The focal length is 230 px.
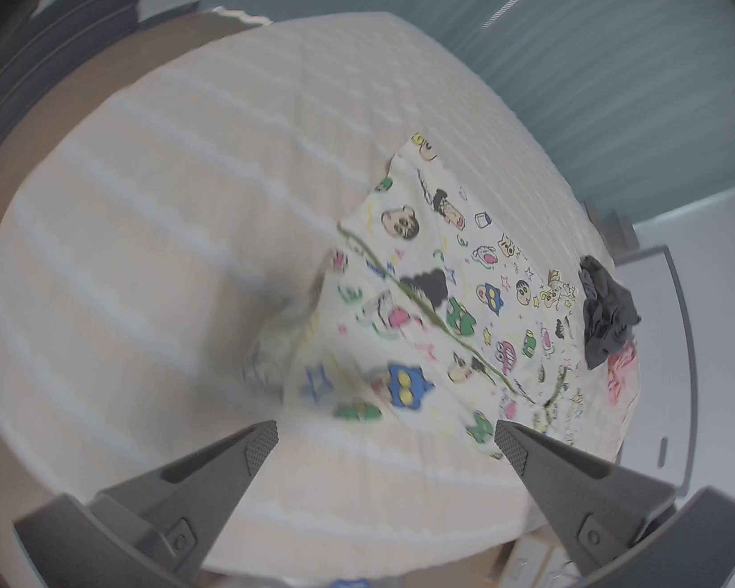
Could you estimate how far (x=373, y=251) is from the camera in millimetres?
210

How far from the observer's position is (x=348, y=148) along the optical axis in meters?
0.248

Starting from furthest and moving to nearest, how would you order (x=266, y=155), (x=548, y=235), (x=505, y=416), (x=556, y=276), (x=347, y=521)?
(x=548, y=235)
(x=556, y=276)
(x=505, y=416)
(x=266, y=155)
(x=347, y=521)

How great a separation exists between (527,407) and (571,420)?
256 mm

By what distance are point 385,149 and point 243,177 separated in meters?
0.179

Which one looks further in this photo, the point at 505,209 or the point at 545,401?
the point at 505,209

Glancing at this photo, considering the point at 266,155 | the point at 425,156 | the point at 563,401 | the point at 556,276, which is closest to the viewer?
the point at 266,155

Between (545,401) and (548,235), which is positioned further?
(548,235)

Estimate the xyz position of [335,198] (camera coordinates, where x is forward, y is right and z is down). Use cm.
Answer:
(22.0, -3.2, -9.3)

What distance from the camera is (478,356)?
230 mm

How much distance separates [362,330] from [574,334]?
1.835 ft

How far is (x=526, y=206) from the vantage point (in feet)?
1.521

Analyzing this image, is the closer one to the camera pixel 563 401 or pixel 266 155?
pixel 266 155

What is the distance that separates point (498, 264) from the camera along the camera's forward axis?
0.319m

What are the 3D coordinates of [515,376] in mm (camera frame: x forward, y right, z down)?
(272, 204, 113)

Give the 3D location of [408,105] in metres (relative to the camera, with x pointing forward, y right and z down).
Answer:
(0.341, 0.065, -0.330)

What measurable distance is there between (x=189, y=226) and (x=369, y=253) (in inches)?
5.95

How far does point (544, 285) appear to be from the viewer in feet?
1.225

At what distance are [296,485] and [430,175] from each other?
36.7 cm

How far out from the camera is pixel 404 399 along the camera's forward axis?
0.175 m

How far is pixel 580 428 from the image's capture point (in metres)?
0.382

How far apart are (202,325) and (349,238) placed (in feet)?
0.457

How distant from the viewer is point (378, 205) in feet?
0.758
